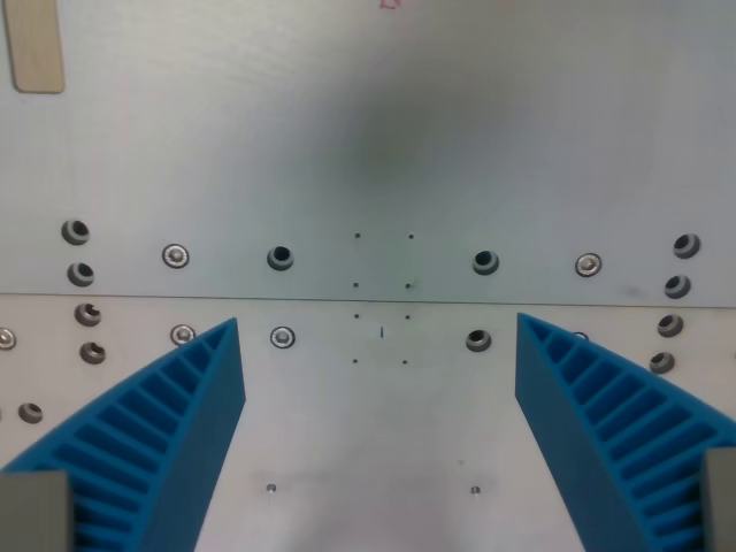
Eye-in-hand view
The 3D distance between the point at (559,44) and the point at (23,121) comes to 33.3 centimetres.
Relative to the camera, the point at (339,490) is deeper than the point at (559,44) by 12.6 centimetres.
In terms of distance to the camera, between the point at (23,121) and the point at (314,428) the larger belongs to the point at (314,428).
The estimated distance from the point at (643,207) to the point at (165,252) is 32.1 centimetres.
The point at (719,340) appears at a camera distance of 50.9 centimetres.
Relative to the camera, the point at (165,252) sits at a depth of 47.0 centimetres.
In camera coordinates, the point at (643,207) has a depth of 46.5 centimetres.
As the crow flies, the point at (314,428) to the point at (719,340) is 30.4 centimetres.
